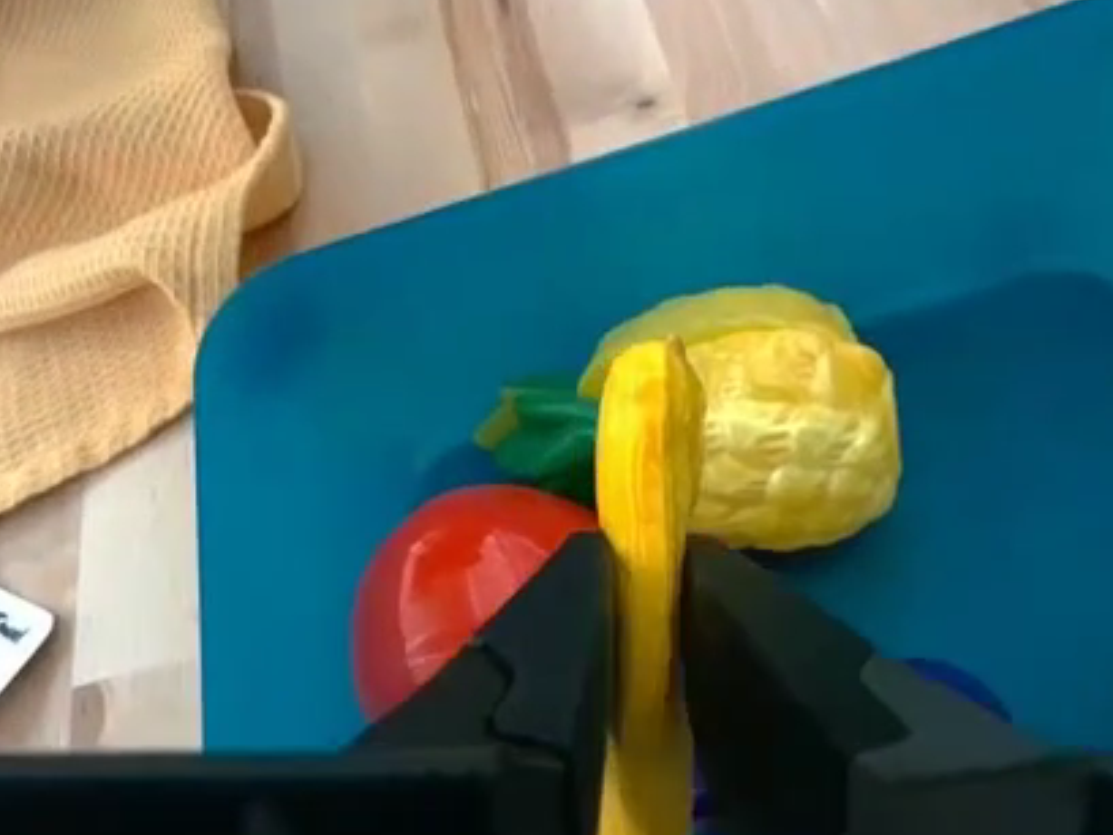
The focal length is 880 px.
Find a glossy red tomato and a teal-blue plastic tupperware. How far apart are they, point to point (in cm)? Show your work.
Glossy red tomato: at (480, 534), depth ≈ 14.5 cm
Teal-blue plastic tupperware: at (1095, 202), depth ≈ 18.2 cm
Difference across the image ≈ 14.0 cm
Depth difference = 18.2 - 14.5 = 3.7 cm
Distance = √(difference across the image² + depth difference²) = √(14.0² + 3.7²) = 14.5 cm
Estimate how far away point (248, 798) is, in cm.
3.5
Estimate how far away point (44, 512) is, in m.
0.234
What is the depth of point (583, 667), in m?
0.071
